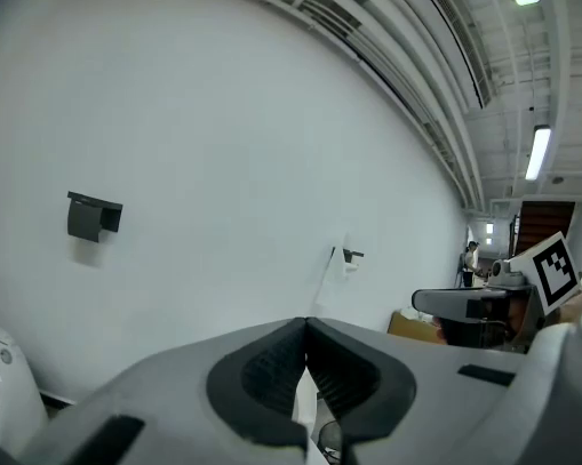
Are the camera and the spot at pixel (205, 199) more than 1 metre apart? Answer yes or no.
No.
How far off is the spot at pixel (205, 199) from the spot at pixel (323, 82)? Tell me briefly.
Close to 0.987 metres.
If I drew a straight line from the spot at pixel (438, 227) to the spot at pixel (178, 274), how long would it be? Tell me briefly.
Looks like 2.705 metres.
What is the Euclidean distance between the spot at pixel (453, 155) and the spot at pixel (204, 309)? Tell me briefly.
Looks like 3.077 metres.
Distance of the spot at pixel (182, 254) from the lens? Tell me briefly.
Close to 0.599 metres.
